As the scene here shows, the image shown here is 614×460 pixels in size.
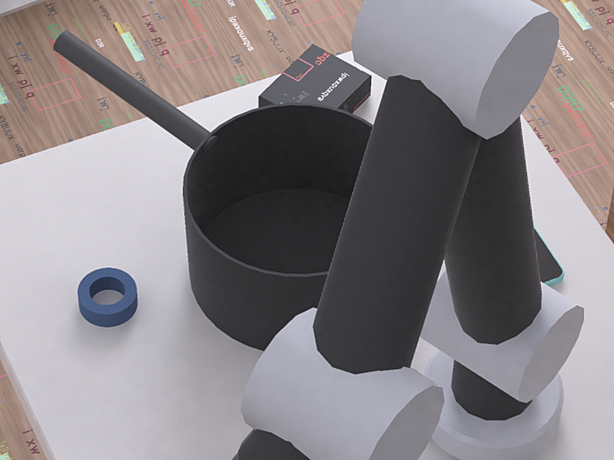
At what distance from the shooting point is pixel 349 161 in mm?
2035

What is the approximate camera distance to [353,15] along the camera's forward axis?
10.598 feet

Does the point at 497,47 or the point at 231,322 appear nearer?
the point at 497,47

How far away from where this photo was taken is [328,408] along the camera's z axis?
1.45m

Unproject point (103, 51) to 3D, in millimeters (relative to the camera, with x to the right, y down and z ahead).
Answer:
(-290, -254, 3176)

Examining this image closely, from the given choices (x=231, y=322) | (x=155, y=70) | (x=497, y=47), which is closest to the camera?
(x=497, y=47)

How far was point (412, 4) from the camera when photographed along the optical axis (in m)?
1.42

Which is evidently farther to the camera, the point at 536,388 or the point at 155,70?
the point at 155,70

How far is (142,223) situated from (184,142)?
0.372 ft

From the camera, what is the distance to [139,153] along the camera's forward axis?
2112mm

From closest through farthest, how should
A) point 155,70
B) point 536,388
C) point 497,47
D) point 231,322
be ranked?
point 497,47 → point 536,388 → point 231,322 → point 155,70

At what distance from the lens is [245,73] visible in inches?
124.11

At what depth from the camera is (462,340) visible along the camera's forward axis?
1.80 meters

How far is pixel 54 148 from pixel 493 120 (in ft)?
2.50

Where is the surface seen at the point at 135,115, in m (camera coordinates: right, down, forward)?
(-0.238, -0.159, 3.098)

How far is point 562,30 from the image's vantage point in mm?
3218

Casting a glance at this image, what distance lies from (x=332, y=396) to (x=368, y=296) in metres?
0.07

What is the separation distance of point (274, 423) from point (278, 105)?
0.58 metres

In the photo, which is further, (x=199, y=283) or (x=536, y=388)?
(x=199, y=283)

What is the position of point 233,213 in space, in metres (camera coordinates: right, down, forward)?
(-0.068, -0.015, 2.061)

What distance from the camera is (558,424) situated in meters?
1.91

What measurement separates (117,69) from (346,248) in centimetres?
59.6

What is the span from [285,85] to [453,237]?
0.53 metres
